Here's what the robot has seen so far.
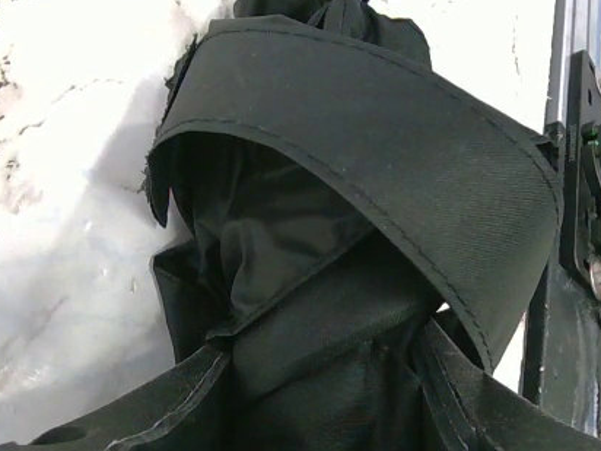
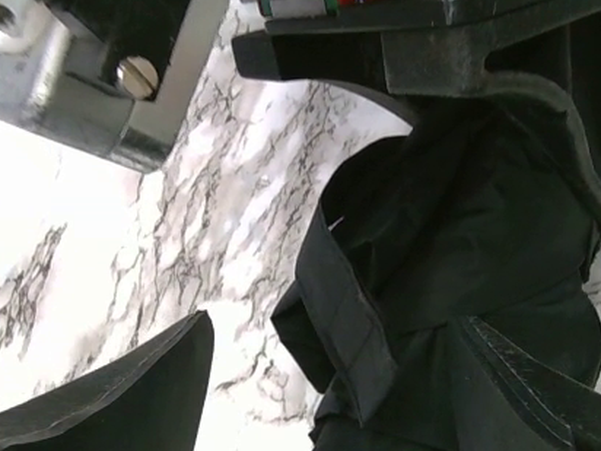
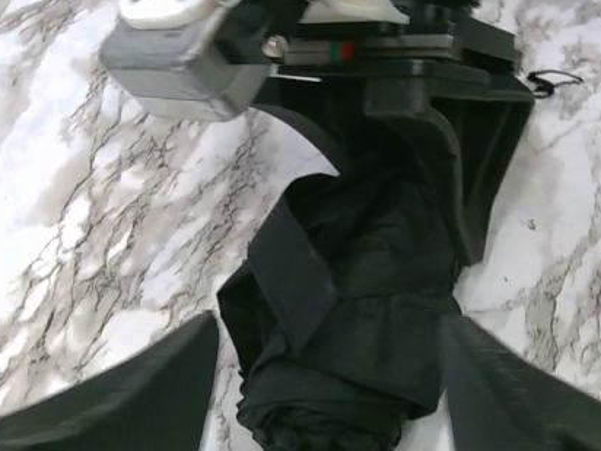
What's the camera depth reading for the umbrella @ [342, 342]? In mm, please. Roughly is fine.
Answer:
About 206 mm
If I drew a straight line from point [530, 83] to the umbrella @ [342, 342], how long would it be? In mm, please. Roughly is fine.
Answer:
About 231 mm
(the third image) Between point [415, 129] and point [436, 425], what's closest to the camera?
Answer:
Point [415, 129]
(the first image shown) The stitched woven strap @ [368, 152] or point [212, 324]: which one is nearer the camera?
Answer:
The stitched woven strap @ [368, 152]
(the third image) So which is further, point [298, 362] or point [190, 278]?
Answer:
Point [190, 278]
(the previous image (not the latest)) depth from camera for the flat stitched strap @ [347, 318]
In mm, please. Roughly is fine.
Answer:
About 145 mm
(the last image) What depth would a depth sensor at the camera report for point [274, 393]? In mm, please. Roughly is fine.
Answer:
About 195 mm
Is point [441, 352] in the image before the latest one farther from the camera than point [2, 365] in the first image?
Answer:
Yes
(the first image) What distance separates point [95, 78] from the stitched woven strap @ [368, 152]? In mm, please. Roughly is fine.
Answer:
About 74 mm
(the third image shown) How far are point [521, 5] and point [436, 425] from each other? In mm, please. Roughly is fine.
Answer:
About 295 mm
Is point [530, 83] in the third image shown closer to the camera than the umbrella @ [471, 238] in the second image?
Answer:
No
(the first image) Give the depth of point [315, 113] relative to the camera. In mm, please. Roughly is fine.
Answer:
About 105 mm
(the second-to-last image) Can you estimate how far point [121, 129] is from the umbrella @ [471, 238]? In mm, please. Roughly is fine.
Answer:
About 99 mm
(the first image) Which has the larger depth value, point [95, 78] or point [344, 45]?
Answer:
Point [95, 78]
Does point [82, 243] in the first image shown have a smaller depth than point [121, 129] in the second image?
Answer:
No
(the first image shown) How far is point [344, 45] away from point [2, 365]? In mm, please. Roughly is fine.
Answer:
About 89 mm
